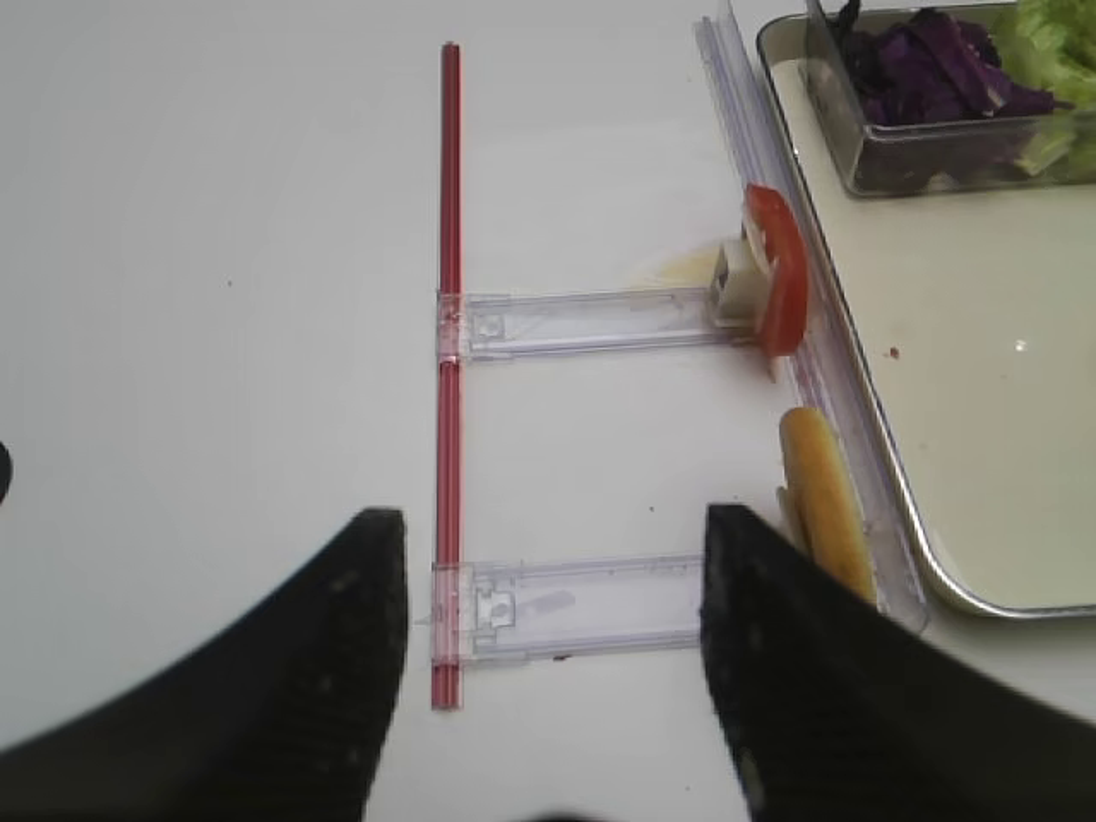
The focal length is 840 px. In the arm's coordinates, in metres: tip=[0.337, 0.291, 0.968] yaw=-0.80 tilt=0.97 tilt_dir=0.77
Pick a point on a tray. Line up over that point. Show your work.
Tray: at (964, 291)
Going straight down, the gripper lands at: (549, 790)
Gap right in the picture ≈ 0.205 m
Gap up in the picture ≈ 0.217 m
Picture right, in the arm's axes = (cos(yaw), sin(yaw)) = (cos(-0.80), sin(-0.80)) = (0.697, -0.717)
Picture up, in the arm's axes = (-sin(yaw), cos(yaw)) = (0.717, 0.697)
Move = gap right × picture right + gap up × picture up = 0.205 × (0.697, -0.717) + 0.217 × (0.717, 0.697) = (0.298, 0.004) m
New position = tip + move = (0.337, 0.291) + (0.298, 0.004) = (0.635, 0.295) m
Distance to move = √(0.298² + 0.004²) = 0.298 m
Lined up already (within 0.02 m)? 0.298 ≥ 0.02, so no
